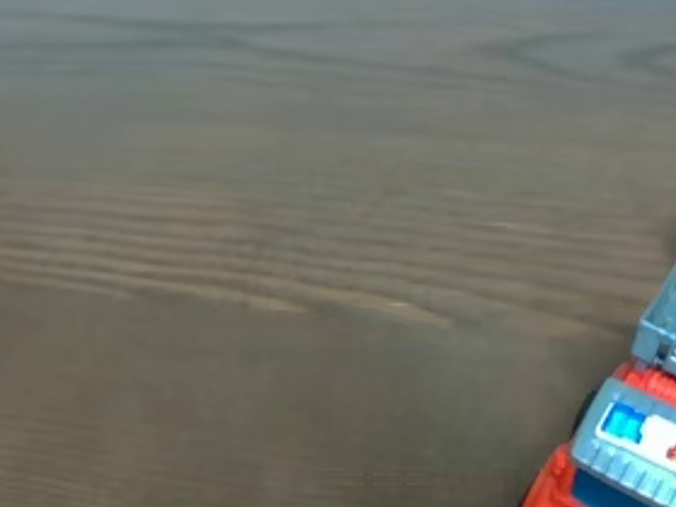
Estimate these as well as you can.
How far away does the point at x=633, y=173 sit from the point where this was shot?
Around 39.3 cm.
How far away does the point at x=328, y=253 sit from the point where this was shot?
Around 36.7 cm.
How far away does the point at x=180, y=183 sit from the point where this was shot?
Around 42.2 cm.
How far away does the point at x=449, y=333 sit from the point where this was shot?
Around 32.1 cm.
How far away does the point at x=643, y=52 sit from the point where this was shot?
Around 49.4 cm.
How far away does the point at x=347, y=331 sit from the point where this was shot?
Around 32.7 cm.
